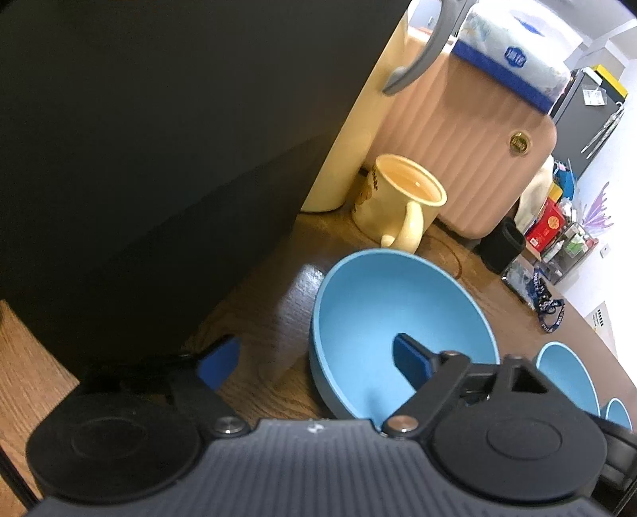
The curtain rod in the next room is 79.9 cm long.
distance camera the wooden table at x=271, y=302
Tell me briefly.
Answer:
Roughly 249 mm.
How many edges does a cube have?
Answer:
A cube has 12 edges.
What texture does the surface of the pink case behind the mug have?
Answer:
It has a ribbed texture of parallel ridges.
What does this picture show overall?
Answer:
A robot gripper is over a brown wooden table holding blue bowls, a yellow mug, a pink ribbed case and assorted clutter.
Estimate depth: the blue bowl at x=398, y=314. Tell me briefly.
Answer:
Looks like 241 mm.
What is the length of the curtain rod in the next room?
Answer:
The curtain rod is 79.9 cm long.
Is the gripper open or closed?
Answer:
Open
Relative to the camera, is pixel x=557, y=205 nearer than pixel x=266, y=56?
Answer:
No.
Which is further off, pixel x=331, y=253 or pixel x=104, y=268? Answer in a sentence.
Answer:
That would be pixel x=331, y=253.
